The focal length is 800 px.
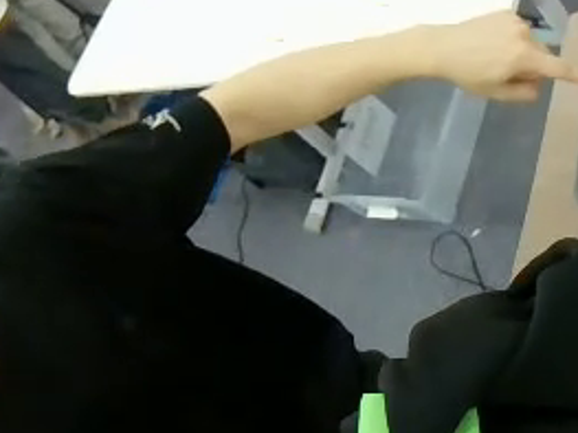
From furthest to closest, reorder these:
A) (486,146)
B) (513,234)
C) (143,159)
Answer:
(486,146), (513,234), (143,159)

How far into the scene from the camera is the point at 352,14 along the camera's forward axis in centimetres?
125.1

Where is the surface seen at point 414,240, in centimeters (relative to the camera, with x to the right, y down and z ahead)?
(33.5, 6.6, 213.4)

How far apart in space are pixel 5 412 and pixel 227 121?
0.33 m

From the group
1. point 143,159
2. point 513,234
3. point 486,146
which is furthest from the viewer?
point 486,146

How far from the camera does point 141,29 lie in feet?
5.68

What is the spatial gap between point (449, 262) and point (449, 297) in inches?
3.86

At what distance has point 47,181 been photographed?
67.2 centimetres

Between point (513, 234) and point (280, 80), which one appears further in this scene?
point (513, 234)

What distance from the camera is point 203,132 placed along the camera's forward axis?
730 millimetres

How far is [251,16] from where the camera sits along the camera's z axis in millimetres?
1446

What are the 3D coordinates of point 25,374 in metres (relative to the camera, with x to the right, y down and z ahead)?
(-0.208, 0.124, 0.598)

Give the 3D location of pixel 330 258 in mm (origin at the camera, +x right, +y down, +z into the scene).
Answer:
(119, 121, 2308)

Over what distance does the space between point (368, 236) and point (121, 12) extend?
918mm

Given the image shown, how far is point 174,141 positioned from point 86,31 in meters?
3.16

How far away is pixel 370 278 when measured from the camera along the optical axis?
2.17m

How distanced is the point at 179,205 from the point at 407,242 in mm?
1471

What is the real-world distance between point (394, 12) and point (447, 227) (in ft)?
3.25

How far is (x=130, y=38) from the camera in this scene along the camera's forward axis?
1741 mm

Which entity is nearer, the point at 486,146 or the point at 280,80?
the point at 280,80

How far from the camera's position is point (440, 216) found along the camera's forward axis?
2055 mm

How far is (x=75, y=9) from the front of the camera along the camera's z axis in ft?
12.74
